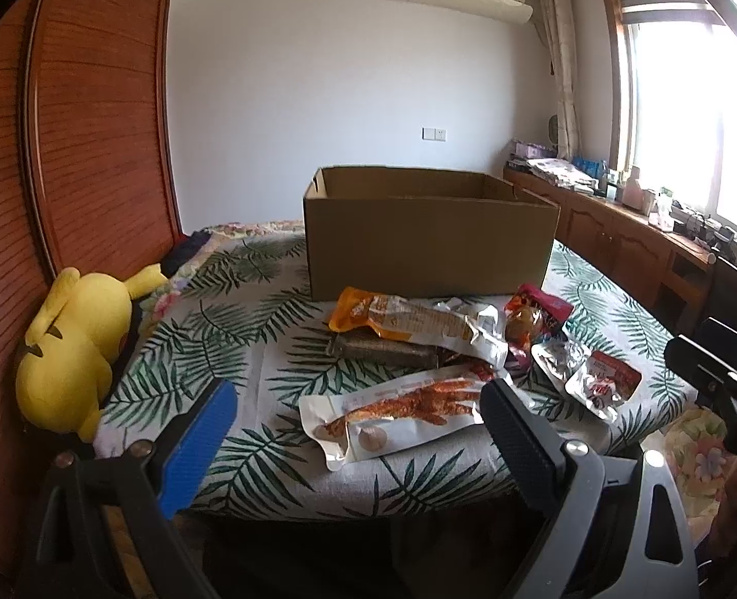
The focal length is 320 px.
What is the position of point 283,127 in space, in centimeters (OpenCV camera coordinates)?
(-56.3, -114.9, 183.0)

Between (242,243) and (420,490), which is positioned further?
(242,243)

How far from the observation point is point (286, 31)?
1.456 m

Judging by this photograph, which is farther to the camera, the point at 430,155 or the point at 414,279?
the point at 430,155

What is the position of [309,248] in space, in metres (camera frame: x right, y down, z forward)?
(-0.062, -0.054, 0.326)

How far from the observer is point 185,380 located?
0.793 ft

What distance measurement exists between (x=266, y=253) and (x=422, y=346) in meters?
0.326

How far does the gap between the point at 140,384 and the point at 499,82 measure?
2.569m

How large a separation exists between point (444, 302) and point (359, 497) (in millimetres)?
250

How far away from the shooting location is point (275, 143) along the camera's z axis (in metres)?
1.878

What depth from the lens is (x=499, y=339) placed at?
270 mm

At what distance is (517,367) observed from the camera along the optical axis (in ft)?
0.886

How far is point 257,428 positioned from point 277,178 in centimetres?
210.3

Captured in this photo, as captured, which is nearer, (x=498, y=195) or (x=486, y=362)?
(x=486, y=362)

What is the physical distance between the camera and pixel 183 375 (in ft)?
0.812

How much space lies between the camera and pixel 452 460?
18.7cm

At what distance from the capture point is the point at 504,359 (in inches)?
9.92
